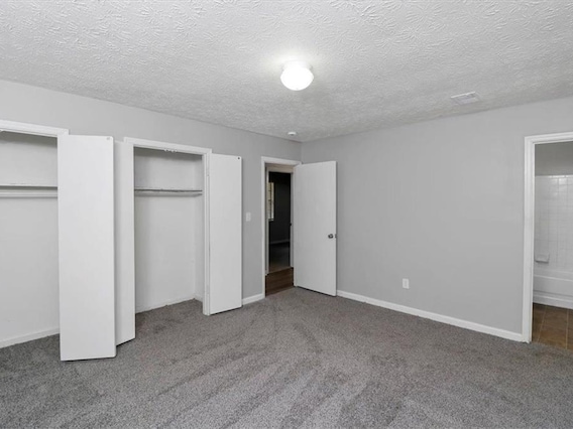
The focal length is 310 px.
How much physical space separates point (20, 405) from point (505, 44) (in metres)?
3.88

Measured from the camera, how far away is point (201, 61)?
7.04ft

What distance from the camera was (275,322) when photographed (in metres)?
3.53

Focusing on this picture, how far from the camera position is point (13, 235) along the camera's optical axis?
9.84ft

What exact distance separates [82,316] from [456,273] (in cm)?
375

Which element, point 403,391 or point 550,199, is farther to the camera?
point 550,199

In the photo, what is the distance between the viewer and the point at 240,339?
3095 mm

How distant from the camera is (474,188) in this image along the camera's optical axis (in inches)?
130

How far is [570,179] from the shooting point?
408 centimetres

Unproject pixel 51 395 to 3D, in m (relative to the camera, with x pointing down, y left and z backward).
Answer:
(1.28, 1.66, -2.21)

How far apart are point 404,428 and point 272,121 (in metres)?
3.15

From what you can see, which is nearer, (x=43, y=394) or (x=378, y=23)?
(x=378, y=23)

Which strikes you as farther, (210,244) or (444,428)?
(210,244)

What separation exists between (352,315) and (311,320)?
1.75 feet

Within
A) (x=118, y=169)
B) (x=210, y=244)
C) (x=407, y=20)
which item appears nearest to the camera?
(x=407, y=20)

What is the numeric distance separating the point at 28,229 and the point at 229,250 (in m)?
2.03

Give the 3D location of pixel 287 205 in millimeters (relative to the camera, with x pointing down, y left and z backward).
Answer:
(-272, -18, -9891)

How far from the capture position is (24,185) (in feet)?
9.33

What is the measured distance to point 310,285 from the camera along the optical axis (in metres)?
4.79

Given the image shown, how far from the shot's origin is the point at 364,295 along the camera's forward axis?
427cm

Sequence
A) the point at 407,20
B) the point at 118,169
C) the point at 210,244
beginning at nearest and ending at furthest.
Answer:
1. the point at 407,20
2. the point at 118,169
3. the point at 210,244

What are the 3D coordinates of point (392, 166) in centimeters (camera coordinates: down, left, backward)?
(-61, -136, -395)

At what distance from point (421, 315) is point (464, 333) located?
1.82 feet
